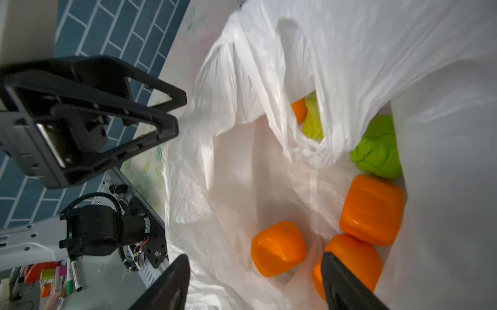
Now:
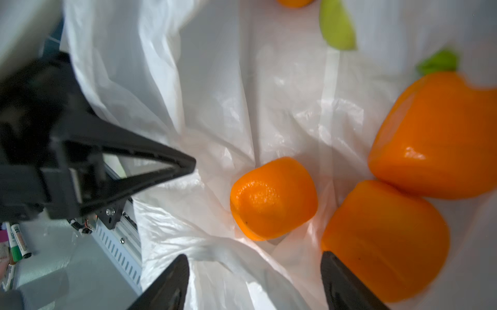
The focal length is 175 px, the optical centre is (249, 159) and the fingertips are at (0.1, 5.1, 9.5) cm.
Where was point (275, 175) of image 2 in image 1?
[279, 232]
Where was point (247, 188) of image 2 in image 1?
[261, 242]
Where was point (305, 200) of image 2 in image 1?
[298, 248]
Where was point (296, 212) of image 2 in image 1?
[293, 256]
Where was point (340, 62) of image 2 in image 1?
[319, 158]
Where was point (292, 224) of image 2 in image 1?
[291, 264]
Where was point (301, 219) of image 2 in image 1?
[297, 261]
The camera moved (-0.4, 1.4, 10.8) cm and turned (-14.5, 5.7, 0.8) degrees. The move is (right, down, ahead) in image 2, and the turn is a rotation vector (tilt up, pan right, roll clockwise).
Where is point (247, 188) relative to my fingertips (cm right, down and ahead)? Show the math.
Match in image 1: (261, 242)
Lens distortion: small
Without the rotation = (261, 242) rotated by (14.5, -5.7, -0.8) degrees = (244, 192)
Parallax in y = 192 - 188 = 4 px, too small to triangulate
Estimated depth ≈ 14.1 cm
Right of the camera = (x - centre x) · depth / focal length = (247 - 249) · 14.1 / 175 = -0.2 cm
Down from the camera = (y - centre y) · depth / focal length = (188 - 159) · 14.1 / 175 = 2.3 cm
Offset = (right, down, depth) - fingertips = (-0.2, 2.3, 14.1) - (0.1, 5.1, 9.5) = (-0.3, -2.8, 4.6) cm
If I closed now, would that point be between the fingertips? no
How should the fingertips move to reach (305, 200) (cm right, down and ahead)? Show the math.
Match in image 1: (298, 248)
Lens distortion: small
Without the rotation = (298, 248) rotated by (14.5, -5.7, -0.8) degrees = (277, 196)
Parallax in x = 277 - 305 = -28 px
Pixels from centre = 277 - 249 = 28 px
Depth = (focal length · move right - pixels from centre · move ahead) / parallax = (175 · (-0.4) - 28 · 10.8) / (-28) = (-70 - 302.4) / (-28) = -372.4 / (-28) = 13.3 cm
Right of the camera ≈ 4.3 cm
Down from the camera ≈ 2.9 cm
Offset = (right, down, depth) - fingertips = (4.3, 2.9, 13.3) - (0.1, 5.1, 9.5) = (4.2, -2.2, 3.8) cm
If I closed now, would that point be between the fingertips? no
